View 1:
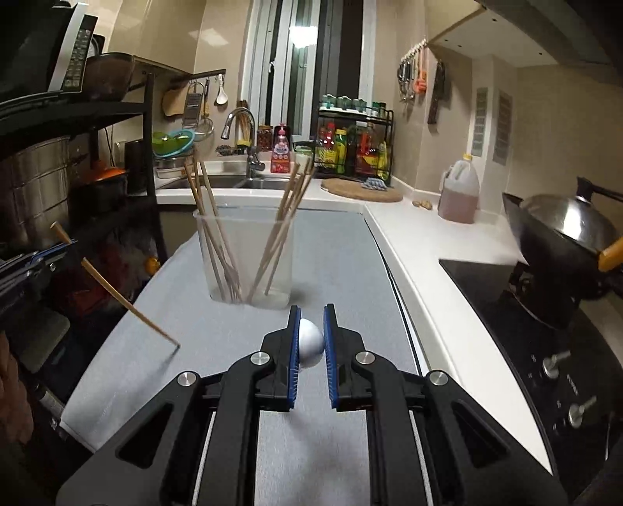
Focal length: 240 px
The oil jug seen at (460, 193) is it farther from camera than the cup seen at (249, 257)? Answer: yep
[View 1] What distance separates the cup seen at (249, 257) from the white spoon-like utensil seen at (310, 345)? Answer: 26.3 cm
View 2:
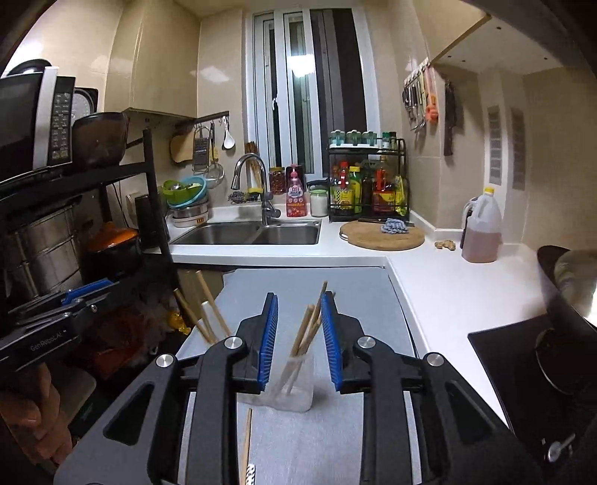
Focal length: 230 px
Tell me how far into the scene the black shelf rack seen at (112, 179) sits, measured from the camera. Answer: 50.2 cm
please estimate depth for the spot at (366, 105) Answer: 110.3 cm
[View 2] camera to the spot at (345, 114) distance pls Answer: 115.6 cm
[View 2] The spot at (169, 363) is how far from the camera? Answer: 6.3 cm
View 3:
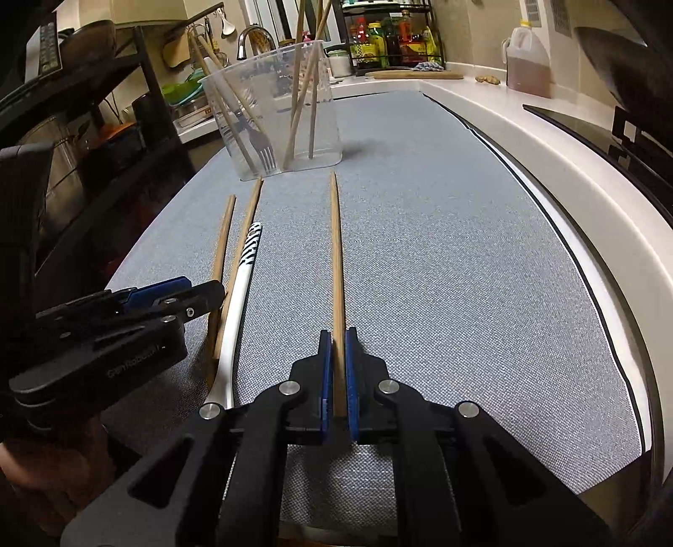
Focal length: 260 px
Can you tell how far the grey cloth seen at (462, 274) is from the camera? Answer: 14.7 cm
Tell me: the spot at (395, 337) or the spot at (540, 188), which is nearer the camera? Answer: the spot at (395, 337)
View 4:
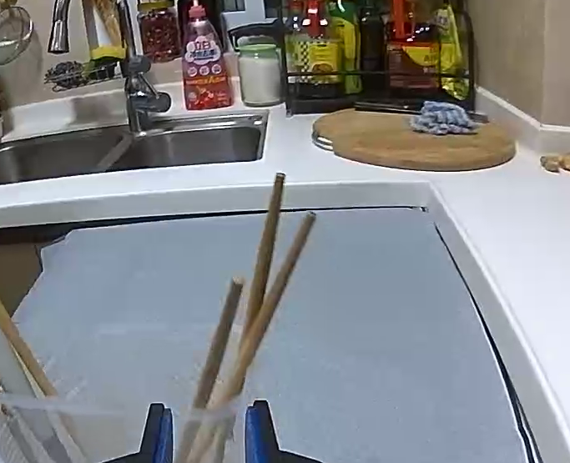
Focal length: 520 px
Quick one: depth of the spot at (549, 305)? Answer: 41.4 cm
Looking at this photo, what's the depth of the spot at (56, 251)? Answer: 65.6 cm
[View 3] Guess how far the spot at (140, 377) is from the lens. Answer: 6.8 cm
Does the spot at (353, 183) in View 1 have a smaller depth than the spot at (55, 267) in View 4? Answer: nope
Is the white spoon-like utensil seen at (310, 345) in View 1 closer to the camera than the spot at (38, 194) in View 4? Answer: yep
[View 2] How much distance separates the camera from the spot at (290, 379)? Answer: 28.1 cm
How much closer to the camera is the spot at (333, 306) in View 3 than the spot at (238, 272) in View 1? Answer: 21.7 cm
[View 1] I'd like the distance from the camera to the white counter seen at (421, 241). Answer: 54.3 cm
